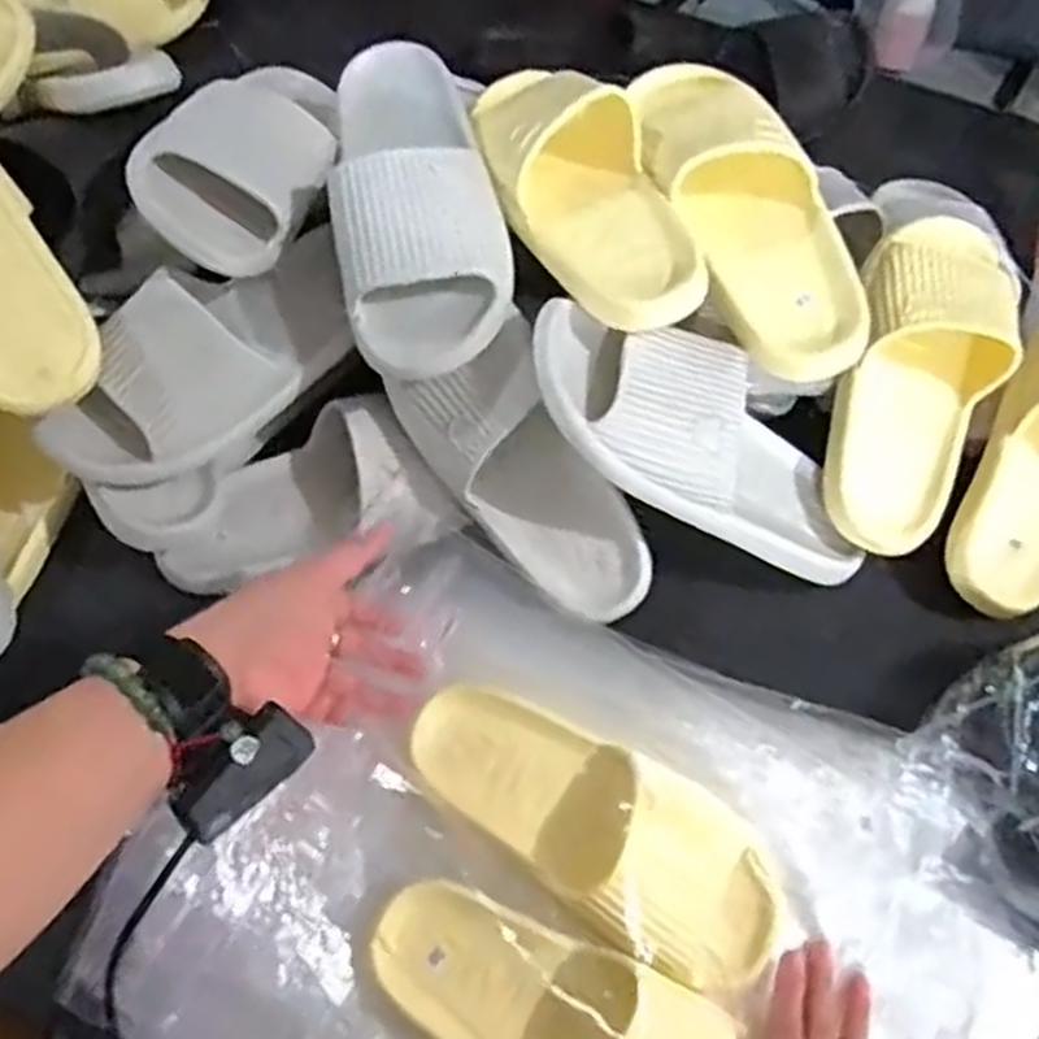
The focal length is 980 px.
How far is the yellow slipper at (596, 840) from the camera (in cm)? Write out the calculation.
Edges: (437, 692), (769, 957)
Real span across the view ≈ 25.1 cm
Span in the image = √((769 − 437)² + (957 − 692)²) = 425 px
Depth = focal length × real span ÷ span in the image = 980 × 25.1 ÷ 425 = 57.9 cm
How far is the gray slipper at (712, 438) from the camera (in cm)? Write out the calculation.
Edges: (542, 398), (863, 554)
Real span across the view ≈ 23.7 cm
Span in the image = √((863 − 542)² + (554 − 398)²) = 357 px
Depth = focal length × real span ÷ span in the image = 980 × 23.7 ÷ 357 = 65.1 cm
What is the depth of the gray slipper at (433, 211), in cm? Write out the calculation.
Edges: (381, 43), (442, 376)
Real span across the view ≈ 22.6 cm
Span in the image = √((442 − 381)² + (376 − 43)²) = 339 px
Depth = focal length × real span ÷ span in the image = 980 × 22.6 ÷ 339 = 65.3 cm
